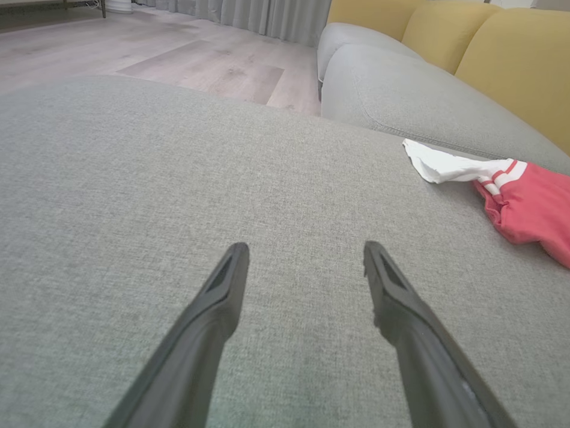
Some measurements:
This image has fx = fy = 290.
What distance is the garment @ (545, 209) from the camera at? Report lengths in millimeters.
213

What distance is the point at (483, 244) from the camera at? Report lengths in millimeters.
205

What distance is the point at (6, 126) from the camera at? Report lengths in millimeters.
238

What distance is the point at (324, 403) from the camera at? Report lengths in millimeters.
116

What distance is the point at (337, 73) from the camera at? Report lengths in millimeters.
1094

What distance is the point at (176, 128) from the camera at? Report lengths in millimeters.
270

